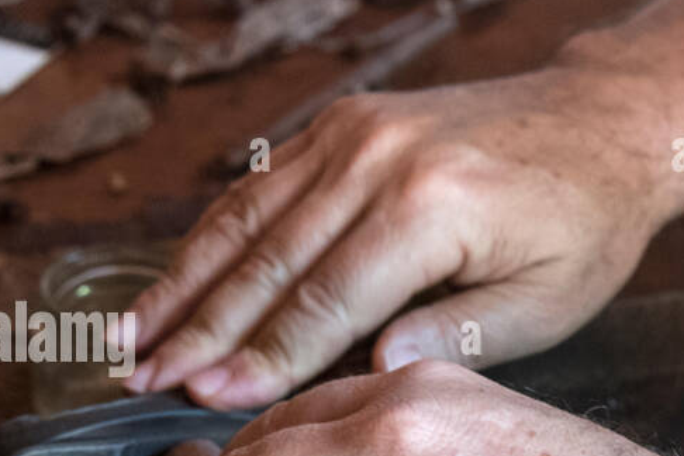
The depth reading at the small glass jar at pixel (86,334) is 87.6 centimeters.
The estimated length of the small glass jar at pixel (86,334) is 6.5 centimeters.
